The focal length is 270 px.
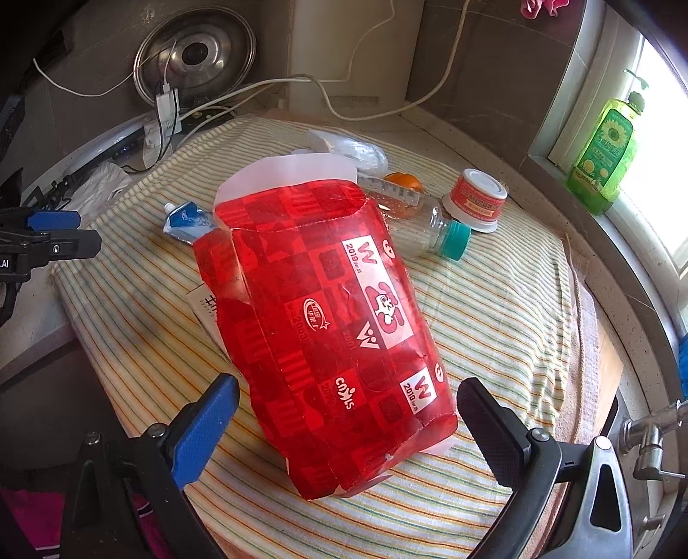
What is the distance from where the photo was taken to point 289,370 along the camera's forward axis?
0.326 feet

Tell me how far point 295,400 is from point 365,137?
402 millimetres

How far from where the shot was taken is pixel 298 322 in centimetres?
10.3

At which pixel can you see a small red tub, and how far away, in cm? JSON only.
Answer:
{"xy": [475, 200], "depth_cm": 23.7}

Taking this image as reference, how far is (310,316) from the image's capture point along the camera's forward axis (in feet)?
0.343

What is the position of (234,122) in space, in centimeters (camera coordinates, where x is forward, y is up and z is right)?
(36.7, 31.2, -20.0)

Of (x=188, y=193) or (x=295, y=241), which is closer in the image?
(x=295, y=241)

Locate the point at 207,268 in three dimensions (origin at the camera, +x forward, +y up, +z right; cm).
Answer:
(10.0, 1.2, -5.9)

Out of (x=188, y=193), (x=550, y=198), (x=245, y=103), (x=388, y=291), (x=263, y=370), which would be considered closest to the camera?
(x=263, y=370)

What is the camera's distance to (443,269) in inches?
8.66

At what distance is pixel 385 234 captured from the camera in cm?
13.6

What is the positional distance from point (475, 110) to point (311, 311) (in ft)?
1.709

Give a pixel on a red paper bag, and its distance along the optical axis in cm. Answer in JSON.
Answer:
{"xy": [327, 327], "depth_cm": 10.6}

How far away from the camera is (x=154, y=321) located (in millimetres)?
168

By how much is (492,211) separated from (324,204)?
21.0cm

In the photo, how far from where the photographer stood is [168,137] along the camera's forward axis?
12.48 inches

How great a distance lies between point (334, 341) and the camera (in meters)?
0.106

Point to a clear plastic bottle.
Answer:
(413,219)

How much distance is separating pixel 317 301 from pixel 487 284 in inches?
7.04

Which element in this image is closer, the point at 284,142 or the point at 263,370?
the point at 263,370
